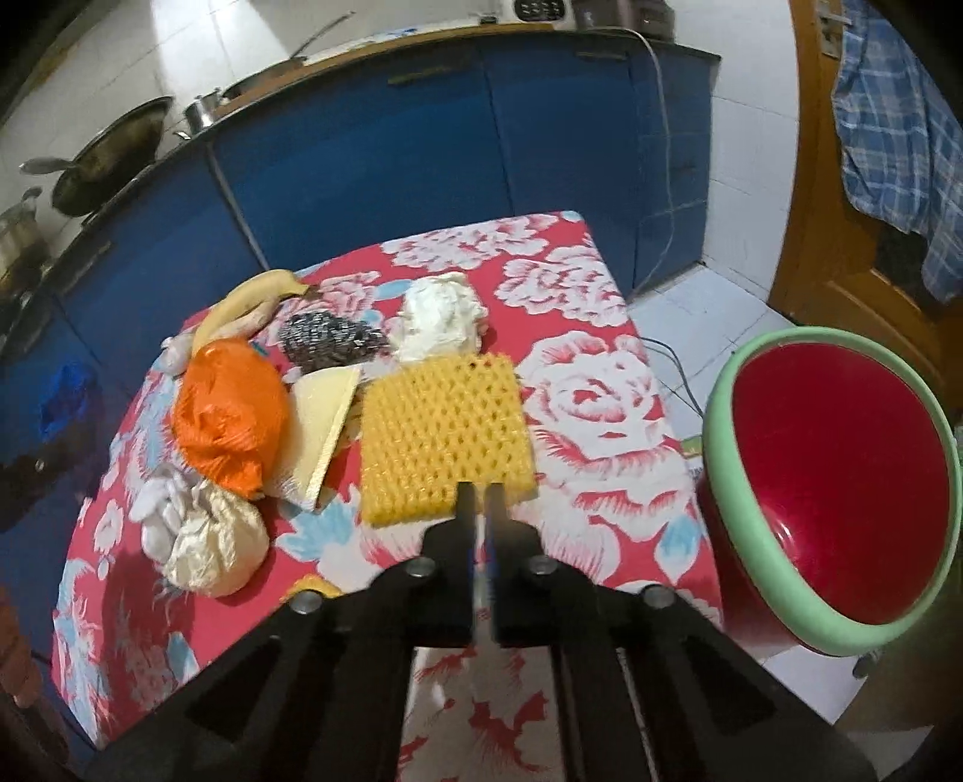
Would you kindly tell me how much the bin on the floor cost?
I'm sorry, but I can't tell its price from the photo.

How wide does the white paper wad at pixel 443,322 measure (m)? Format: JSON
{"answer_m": 0.054}

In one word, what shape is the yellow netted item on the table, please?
Square.

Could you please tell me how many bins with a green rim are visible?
Just one.

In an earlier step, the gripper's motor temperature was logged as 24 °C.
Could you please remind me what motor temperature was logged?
It was 24 °C.

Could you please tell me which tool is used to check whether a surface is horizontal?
A spirit level.

